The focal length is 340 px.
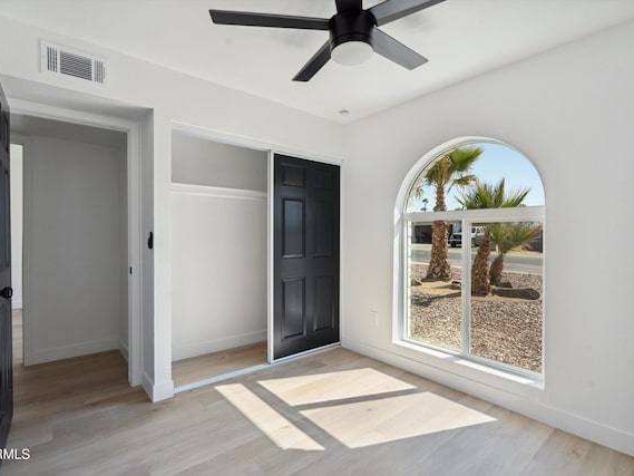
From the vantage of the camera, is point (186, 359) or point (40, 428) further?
point (186, 359)

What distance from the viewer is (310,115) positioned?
141 inches

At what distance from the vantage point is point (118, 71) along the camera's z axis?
2.38m

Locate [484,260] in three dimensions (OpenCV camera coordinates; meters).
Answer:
(1.41, 0.19, 2.90)

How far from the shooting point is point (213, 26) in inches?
82.7

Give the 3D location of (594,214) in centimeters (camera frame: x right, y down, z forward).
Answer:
(177, -15, 221)

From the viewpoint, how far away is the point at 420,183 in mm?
3371

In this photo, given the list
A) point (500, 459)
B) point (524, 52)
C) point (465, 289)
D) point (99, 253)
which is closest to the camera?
point (500, 459)

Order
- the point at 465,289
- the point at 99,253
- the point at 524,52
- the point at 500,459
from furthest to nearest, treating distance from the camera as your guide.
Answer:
the point at 99,253 → the point at 465,289 → the point at 524,52 → the point at 500,459

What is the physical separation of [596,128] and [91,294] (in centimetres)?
468

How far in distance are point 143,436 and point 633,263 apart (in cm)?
319

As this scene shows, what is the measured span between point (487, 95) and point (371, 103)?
1.02m

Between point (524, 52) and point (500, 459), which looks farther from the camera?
point (524, 52)

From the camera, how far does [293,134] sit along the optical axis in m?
3.42

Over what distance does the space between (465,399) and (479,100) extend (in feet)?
7.80

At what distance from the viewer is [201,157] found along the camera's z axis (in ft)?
12.1

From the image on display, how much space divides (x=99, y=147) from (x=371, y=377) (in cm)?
373

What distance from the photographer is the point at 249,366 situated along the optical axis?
129 inches

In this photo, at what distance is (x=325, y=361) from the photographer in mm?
3446

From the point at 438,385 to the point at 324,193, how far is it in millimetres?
2160

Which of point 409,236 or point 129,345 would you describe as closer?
point 129,345

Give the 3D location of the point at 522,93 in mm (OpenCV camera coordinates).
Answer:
(1498, -1060, 2524)

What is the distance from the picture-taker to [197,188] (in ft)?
11.5
